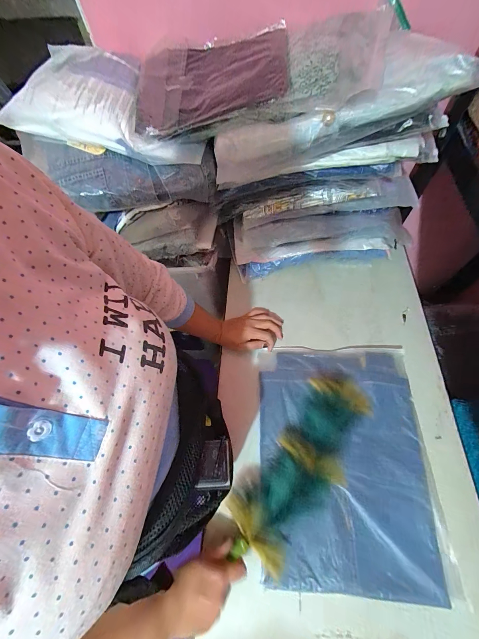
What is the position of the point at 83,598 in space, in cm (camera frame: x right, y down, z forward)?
(-10.0, 17.8, 16.9)

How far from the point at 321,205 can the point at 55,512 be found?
2.051ft

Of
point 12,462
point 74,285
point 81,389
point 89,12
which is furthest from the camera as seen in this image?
point 89,12

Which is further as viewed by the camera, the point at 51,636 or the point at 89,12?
the point at 89,12

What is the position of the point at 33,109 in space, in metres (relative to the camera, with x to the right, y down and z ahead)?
(-0.374, -0.379, 0.477)

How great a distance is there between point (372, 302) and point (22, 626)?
682mm

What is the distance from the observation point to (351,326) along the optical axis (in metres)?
0.618

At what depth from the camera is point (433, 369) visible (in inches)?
21.49

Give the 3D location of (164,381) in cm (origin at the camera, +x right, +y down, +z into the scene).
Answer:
(-7.1, 5.9, 24.9)

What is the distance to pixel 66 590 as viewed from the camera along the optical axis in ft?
0.531

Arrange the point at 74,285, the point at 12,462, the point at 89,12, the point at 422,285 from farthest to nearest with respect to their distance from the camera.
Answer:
1. the point at 422,285
2. the point at 89,12
3. the point at 74,285
4. the point at 12,462

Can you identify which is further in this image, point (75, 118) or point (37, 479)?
point (75, 118)

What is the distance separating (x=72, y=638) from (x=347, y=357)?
0.518m

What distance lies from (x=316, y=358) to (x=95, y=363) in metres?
0.447

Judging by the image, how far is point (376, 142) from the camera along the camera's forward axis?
45.9cm

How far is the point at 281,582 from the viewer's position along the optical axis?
0.402 metres

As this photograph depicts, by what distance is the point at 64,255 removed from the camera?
218 mm

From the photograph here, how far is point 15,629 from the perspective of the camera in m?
0.146

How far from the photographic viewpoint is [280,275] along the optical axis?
25.99 inches

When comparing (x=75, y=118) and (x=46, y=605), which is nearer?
(x=46, y=605)

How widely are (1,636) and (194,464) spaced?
0.189 m

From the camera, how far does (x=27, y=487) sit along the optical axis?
0.519 feet

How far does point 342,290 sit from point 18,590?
66.0 centimetres
